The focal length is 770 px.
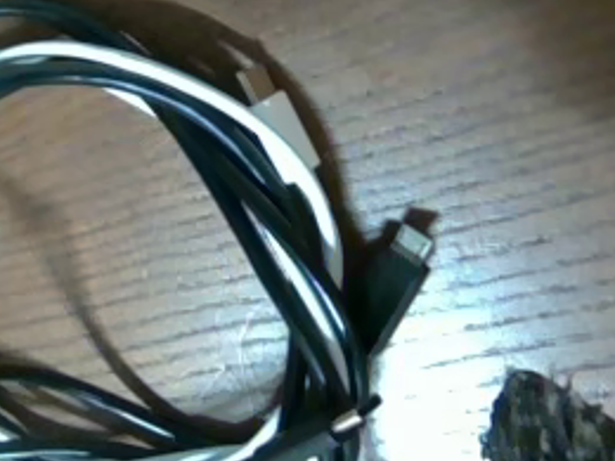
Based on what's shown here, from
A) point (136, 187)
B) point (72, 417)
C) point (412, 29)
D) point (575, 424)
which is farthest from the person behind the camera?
point (72, 417)

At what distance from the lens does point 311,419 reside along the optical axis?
15.7 cm

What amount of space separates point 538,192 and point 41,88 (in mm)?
105

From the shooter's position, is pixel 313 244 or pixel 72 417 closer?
pixel 313 244

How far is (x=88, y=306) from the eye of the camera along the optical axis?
179mm

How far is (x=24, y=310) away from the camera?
0.605 feet

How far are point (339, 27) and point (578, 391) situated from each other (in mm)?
83

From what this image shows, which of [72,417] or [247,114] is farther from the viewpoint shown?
[72,417]

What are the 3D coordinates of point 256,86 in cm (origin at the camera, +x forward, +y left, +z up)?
(15.2, 1.0, 2.9)

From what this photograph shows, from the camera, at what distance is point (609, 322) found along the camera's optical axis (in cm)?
15.4

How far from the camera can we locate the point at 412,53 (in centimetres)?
14.6

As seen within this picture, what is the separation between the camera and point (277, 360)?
6.78 inches

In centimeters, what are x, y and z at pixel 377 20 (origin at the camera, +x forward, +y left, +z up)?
(14.5, -1.2, 3.9)

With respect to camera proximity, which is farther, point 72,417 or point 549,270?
point 72,417

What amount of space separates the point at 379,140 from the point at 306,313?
0.036m

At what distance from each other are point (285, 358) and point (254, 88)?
0.196ft

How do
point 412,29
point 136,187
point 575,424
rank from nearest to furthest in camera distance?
point 575,424
point 412,29
point 136,187

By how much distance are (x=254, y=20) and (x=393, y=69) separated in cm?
2.9

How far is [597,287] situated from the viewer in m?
0.152

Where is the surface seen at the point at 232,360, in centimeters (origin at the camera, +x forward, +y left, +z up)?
(17.5, 1.7, -2.9)

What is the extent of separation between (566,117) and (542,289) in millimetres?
33

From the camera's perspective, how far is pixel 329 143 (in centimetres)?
15.5

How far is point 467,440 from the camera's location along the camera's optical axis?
6.61 inches
